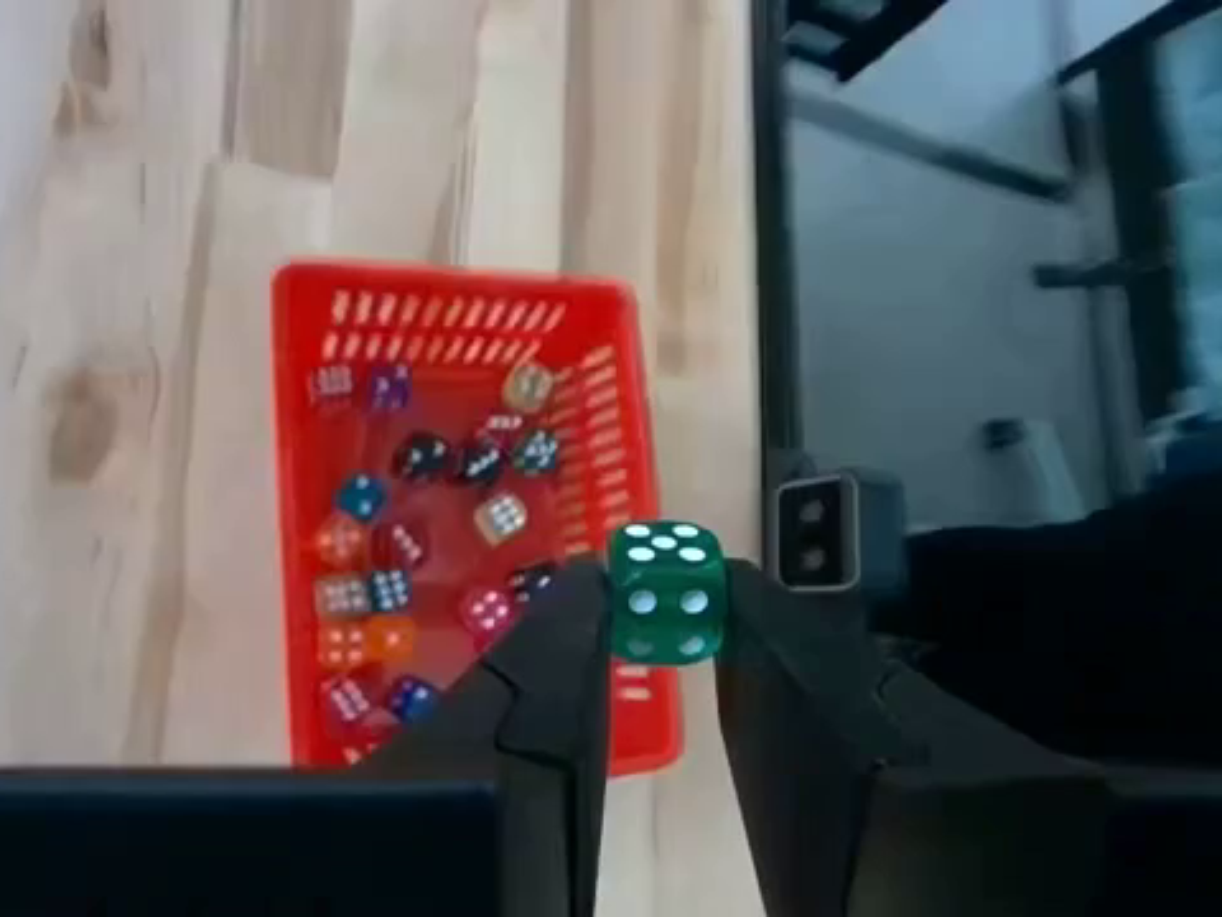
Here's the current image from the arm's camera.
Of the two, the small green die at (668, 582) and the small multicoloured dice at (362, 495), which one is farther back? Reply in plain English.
The small multicoloured dice.
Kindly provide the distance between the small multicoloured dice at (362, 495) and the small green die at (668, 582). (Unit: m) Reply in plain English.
I'd say 0.19 m.
